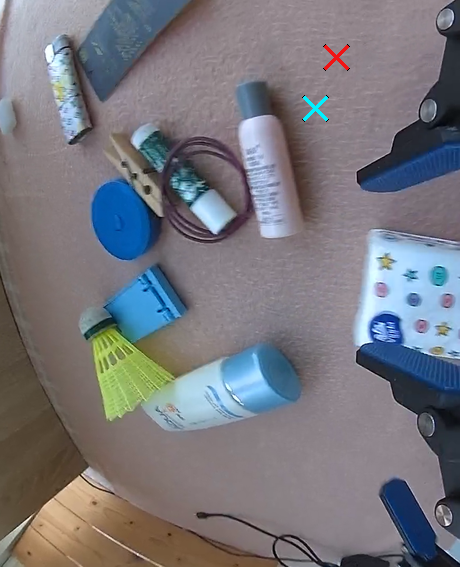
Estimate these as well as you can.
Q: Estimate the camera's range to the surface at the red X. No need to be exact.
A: about 11 cm
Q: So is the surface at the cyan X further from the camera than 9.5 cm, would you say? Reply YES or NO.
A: YES
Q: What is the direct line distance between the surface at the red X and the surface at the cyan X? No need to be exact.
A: about 3 cm
